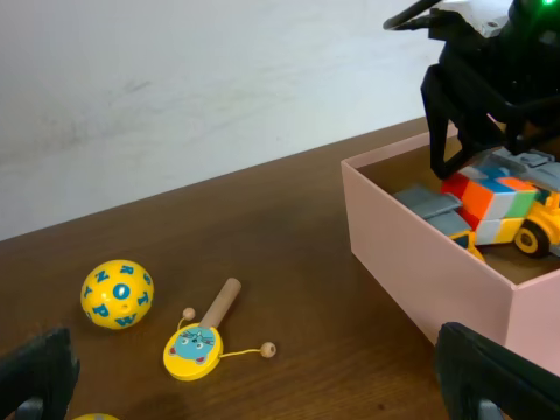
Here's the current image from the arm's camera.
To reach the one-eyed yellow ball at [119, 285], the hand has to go left.
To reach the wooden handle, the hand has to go left.
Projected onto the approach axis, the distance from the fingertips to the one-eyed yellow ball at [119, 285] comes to 198 millimeters.
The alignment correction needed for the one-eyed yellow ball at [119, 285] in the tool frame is 122 millimeters left and 132 millimeters down.
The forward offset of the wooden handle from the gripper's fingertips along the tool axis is 204 millimeters.
